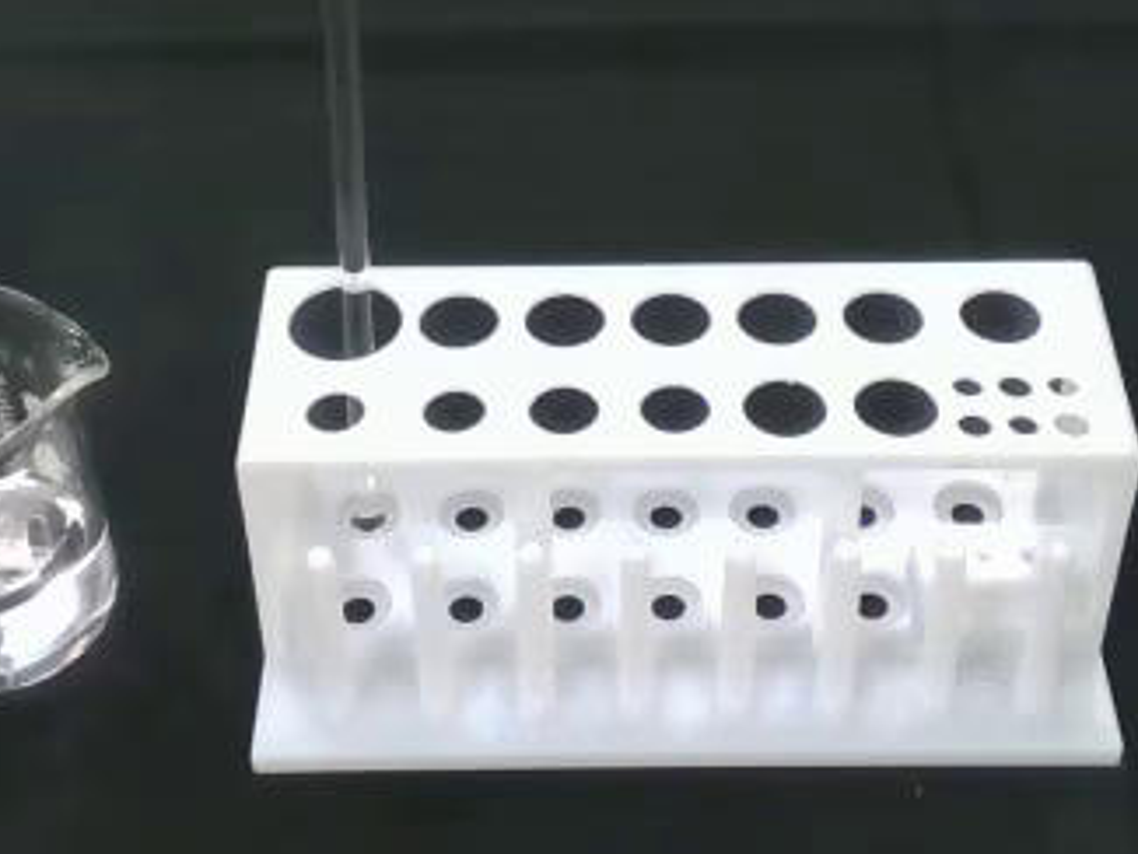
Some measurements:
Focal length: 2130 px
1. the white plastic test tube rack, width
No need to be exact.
Around 13 cm
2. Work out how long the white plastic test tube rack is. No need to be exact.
Around 23 cm
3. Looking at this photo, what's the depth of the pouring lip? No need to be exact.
Around 55 cm
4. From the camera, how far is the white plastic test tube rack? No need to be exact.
Around 55 cm
